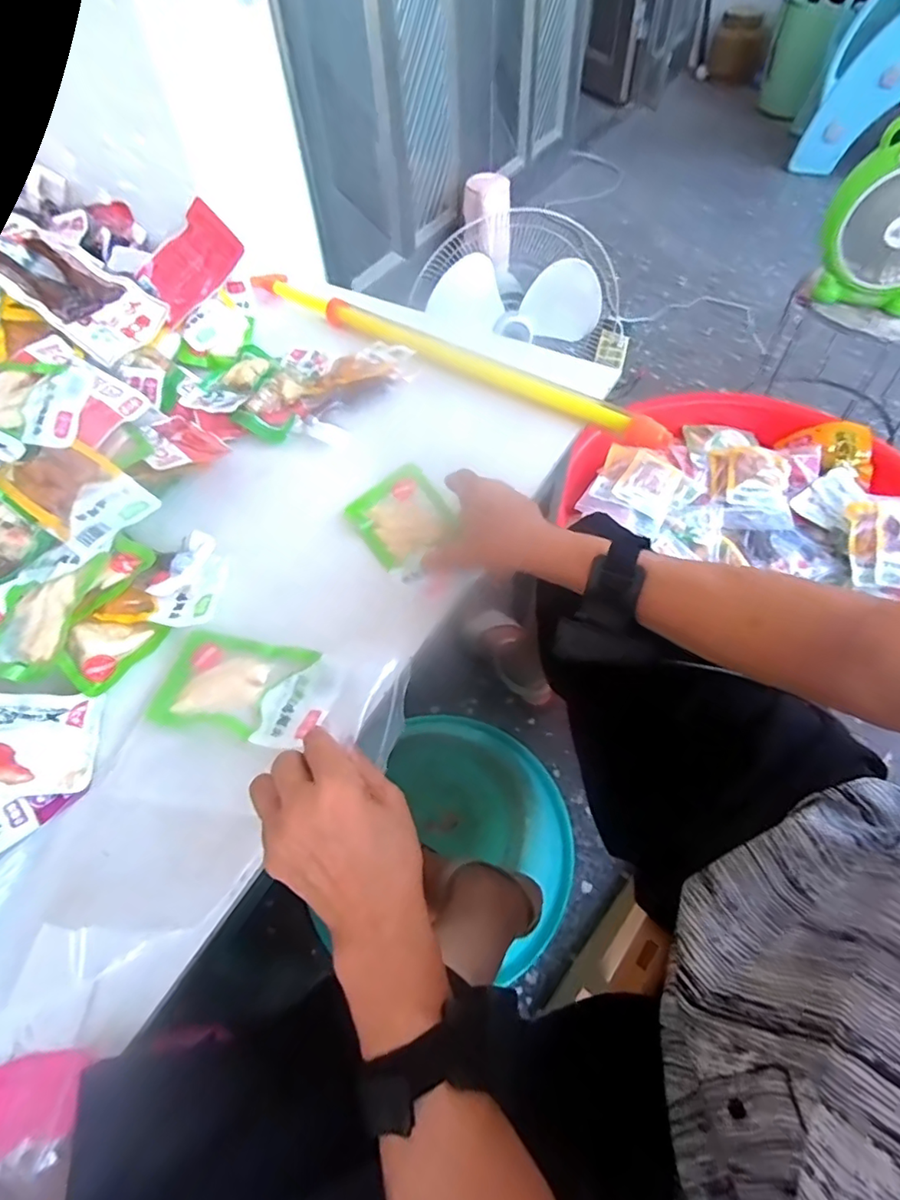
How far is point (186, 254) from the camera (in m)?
0.659
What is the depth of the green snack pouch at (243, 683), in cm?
42.7
